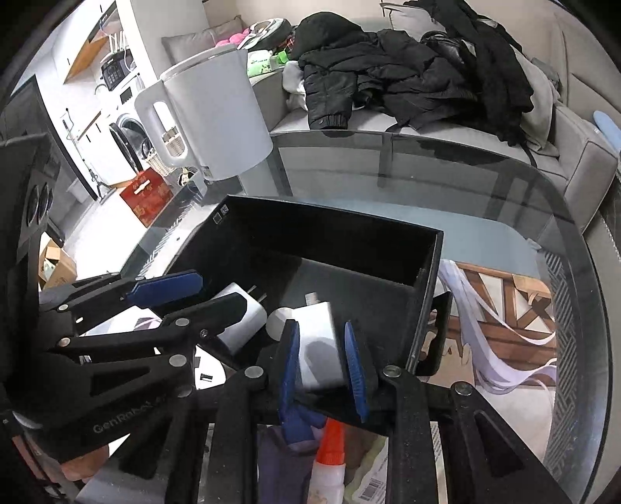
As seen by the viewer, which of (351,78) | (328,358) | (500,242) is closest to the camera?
(328,358)

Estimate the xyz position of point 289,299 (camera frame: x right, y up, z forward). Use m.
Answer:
(-0.025, -0.024, 0.190)

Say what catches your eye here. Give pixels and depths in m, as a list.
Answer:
- box (330, 219): 0.155 m
- orange-capped bottle (334, 446): 0.115 m

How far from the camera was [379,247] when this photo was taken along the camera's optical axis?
15.8 centimetres

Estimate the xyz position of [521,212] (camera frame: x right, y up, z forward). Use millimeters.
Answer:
(323, 91, 276)

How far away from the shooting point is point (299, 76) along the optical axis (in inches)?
25.39

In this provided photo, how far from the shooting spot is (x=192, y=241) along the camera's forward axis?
16.0cm

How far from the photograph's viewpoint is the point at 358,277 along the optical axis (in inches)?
7.50

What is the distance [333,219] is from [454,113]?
2.021 feet

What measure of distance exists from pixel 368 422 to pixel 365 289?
0.410 ft

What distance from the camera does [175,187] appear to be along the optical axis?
917mm

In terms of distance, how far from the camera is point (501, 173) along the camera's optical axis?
0.28 metres

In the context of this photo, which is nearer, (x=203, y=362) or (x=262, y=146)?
(x=203, y=362)

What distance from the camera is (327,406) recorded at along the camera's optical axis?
94mm

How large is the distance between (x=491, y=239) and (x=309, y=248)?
0.900 ft

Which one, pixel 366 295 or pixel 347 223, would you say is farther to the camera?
pixel 366 295

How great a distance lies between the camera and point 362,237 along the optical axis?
15.7 centimetres

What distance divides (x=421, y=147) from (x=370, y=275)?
0.28m
